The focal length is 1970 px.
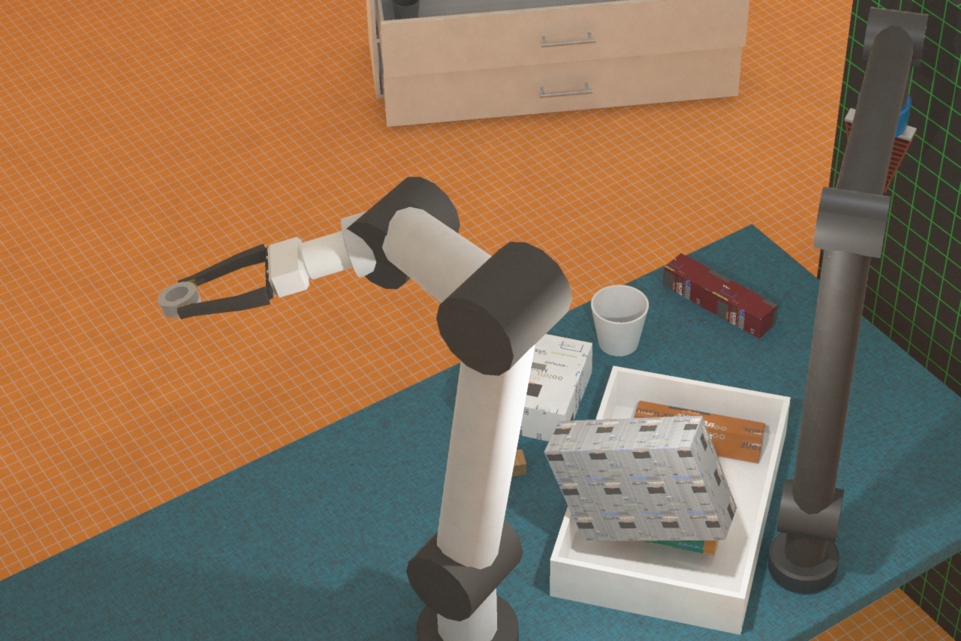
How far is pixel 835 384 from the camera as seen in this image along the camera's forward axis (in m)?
2.411

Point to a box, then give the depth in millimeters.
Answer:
(720, 295), 3032 millimeters

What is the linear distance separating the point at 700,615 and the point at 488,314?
723 mm

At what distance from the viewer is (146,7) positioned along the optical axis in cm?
505.2

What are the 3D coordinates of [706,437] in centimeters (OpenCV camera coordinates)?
(29.2, 15.1, 253.8)

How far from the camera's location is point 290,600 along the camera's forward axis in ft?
8.738

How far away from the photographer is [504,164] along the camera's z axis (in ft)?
14.934

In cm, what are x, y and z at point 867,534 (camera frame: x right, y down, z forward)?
(53.7, 29.6, 273.0)

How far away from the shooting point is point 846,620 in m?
3.567

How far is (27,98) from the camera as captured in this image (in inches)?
188.03

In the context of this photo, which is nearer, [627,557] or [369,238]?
[369,238]

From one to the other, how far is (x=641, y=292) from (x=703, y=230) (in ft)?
4.645

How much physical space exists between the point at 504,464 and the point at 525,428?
22.50 inches

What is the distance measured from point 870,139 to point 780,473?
0.620m

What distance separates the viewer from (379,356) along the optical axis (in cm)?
409.3

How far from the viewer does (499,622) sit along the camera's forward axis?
2.585 metres

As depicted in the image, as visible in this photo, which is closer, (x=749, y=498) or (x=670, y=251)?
(x=749, y=498)

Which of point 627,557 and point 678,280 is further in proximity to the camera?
point 678,280
